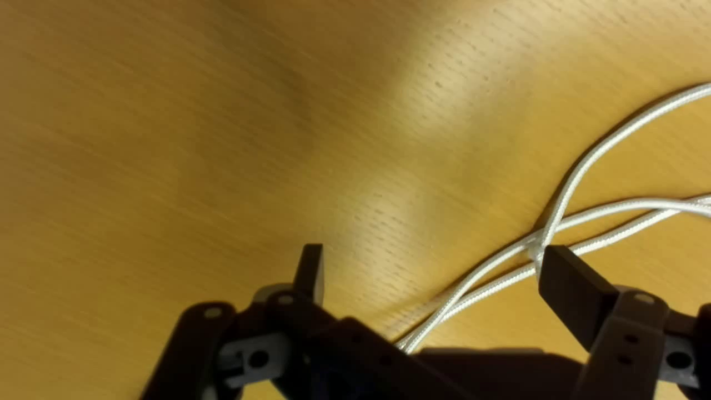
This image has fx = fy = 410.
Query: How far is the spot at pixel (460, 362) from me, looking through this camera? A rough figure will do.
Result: It's about 4 inches away.
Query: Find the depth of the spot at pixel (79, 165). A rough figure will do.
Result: Looks like 9 inches.
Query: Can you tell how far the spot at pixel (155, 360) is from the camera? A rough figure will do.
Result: Close to 11 inches.
